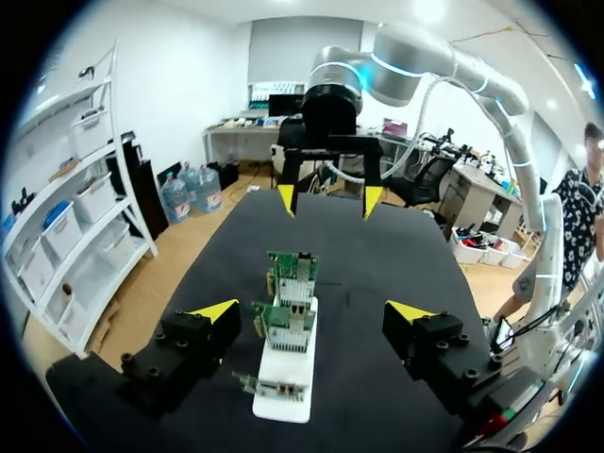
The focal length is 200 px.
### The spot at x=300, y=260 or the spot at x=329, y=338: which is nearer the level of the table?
the spot at x=329, y=338

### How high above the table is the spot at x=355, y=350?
0 mm

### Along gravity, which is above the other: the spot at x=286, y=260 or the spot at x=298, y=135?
the spot at x=298, y=135

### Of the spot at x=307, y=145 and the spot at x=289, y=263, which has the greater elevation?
the spot at x=307, y=145

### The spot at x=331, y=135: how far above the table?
275 mm

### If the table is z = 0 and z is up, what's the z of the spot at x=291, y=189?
210 mm

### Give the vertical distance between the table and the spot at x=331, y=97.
327 mm

